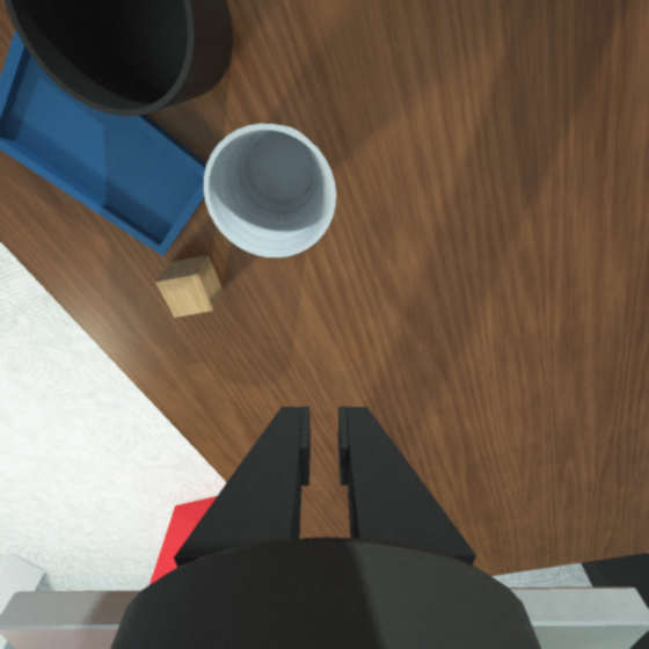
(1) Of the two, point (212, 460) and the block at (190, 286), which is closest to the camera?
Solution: block at (190, 286)
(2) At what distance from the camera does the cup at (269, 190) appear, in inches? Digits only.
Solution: 12.4
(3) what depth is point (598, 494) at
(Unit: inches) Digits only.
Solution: 23.6
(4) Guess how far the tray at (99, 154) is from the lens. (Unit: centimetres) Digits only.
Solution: 29.7
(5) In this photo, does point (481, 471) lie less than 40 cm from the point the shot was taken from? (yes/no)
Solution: no
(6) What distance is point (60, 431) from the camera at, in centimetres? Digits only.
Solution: 157.0
